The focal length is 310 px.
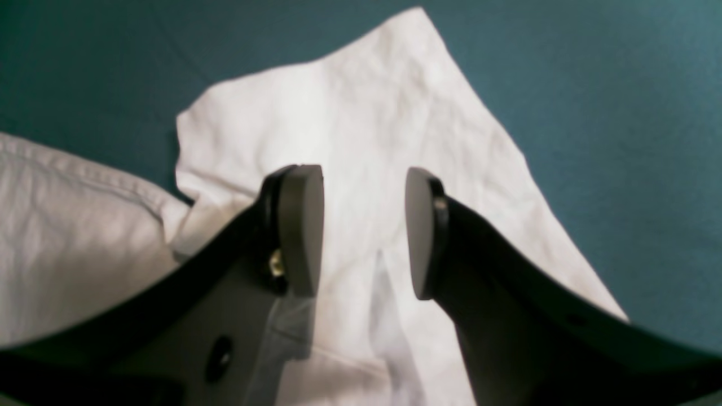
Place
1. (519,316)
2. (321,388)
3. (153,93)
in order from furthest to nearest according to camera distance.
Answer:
(153,93) → (321,388) → (519,316)

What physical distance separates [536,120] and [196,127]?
20.1 cm

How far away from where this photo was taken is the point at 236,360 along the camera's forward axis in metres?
0.074

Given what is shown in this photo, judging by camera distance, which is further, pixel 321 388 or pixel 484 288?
pixel 321 388

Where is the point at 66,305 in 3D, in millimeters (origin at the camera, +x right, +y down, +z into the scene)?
(-198, 68, 204)

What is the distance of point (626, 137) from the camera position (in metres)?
0.157

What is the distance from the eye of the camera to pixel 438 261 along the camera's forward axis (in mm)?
88

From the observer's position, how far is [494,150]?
0.546ft

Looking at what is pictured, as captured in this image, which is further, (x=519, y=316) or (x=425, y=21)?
(x=425, y=21)

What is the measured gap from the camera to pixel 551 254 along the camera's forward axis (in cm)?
15.2

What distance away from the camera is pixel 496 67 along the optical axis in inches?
6.89

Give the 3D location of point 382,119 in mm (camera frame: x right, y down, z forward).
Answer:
(12, -49, 179)

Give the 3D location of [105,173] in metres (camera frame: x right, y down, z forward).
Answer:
(-0.181, -0.021, 0.216)

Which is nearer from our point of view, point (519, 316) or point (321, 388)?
point (519, 316)

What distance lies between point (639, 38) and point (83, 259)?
1.192 feet

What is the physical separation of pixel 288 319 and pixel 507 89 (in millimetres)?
175

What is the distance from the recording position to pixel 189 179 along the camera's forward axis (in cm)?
19.4

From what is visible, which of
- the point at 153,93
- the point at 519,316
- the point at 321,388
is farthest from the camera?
the point at 153,93

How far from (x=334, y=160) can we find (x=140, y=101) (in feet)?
0.519

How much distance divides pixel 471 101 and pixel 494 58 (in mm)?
30

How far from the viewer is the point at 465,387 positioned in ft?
0.484

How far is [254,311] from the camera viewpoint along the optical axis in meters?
0.081

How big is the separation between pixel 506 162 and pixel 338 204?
9.4 cm
